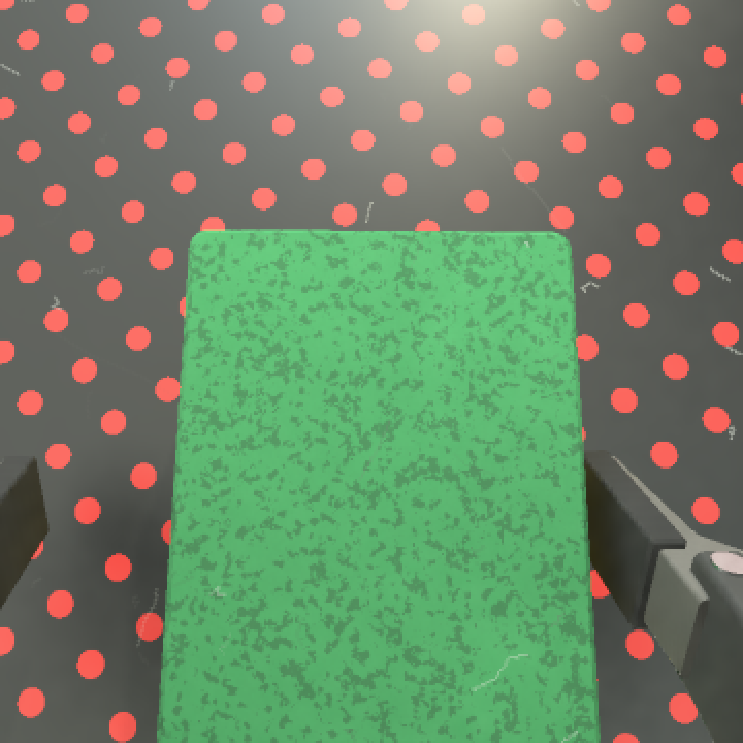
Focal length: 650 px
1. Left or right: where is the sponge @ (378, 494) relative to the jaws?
right
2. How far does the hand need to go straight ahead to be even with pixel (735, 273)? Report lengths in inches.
around 1.5 inches
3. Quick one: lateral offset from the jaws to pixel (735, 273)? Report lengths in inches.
right: 3.8 inches
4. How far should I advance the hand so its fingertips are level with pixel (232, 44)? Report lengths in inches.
around 3.1 inches
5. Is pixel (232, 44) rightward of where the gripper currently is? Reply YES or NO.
NO
